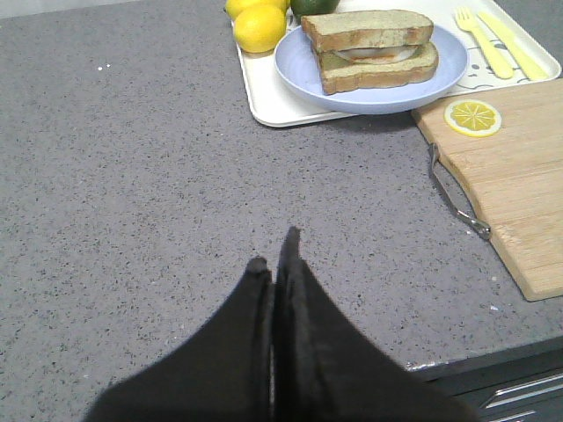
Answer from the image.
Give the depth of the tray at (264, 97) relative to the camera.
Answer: 522 millimeters
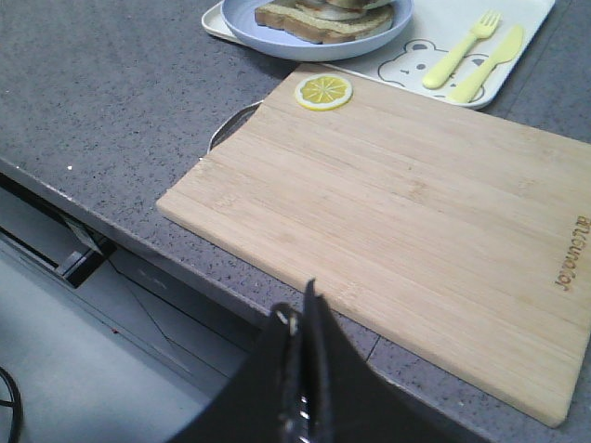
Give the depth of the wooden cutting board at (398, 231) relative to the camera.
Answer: 354 millimeters
